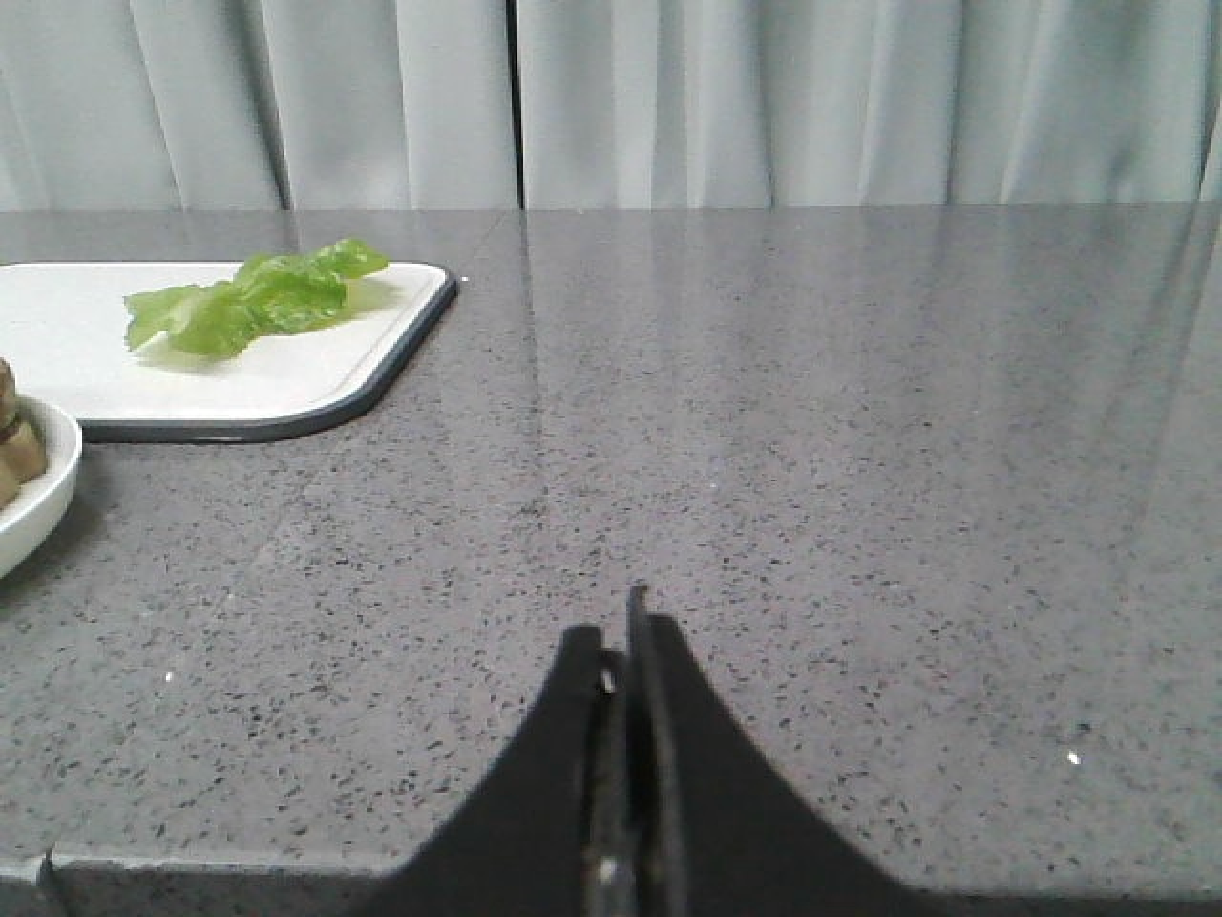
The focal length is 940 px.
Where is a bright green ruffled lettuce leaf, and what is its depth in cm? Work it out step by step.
Pixel: (281, 295)
Edge pixels: (127, 343), (387, 259)
Apparent size = sqrt((387 - 127)^2 + (343 - 259)^2) = 273 px
Actual size ≈ 14.4 cm
Distance = focal length * actual size / apparent size = 940 * 14.4 / 273 = 49.6 cm
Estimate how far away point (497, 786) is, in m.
0.08
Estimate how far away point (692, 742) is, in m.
0.08
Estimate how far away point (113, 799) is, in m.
0.21
